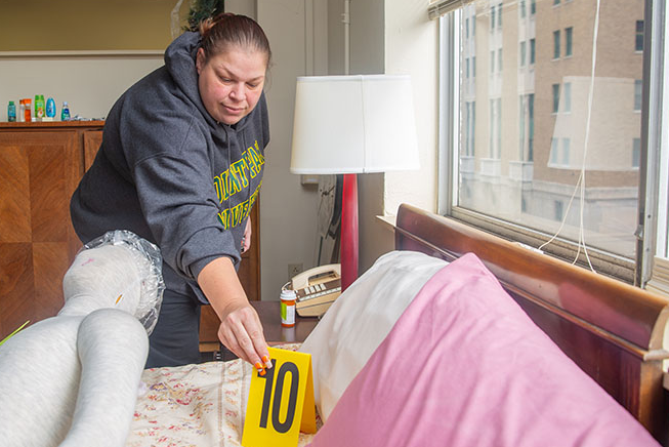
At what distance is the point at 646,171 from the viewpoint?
1.09 meters

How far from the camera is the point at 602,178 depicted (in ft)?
4.22

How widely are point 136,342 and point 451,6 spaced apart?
1.31m

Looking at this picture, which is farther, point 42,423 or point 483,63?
point 483,63

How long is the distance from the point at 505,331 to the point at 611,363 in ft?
0.45

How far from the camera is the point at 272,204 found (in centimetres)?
328

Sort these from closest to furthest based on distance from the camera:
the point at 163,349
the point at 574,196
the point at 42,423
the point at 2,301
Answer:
the point at 42,423 → the point at 574,196 → the point at 163,349 → the point at 2,301

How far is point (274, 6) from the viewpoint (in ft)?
10.2

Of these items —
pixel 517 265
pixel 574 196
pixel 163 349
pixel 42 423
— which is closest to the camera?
pixel 42 423

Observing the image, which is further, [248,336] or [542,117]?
[542,117]

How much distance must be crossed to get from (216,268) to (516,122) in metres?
0.89

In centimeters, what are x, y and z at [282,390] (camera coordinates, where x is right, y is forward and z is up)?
(-10, 119, -31)

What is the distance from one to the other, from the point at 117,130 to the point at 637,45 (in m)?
1.15

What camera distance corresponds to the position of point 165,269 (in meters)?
1.65

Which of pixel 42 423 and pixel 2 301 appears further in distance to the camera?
pixel 2 301

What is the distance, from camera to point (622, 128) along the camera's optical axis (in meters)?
1.22

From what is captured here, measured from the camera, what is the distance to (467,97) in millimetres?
1965

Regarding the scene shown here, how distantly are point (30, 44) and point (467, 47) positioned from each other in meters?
7.73

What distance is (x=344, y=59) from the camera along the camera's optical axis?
2.64 m

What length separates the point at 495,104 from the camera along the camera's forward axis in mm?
1798

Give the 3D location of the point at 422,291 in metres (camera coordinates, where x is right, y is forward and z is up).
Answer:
(0.13, 1.00, -0.10)

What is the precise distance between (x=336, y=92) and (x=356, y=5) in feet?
3.28

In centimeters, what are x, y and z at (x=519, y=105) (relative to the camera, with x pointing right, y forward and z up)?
(47, 165, 30)
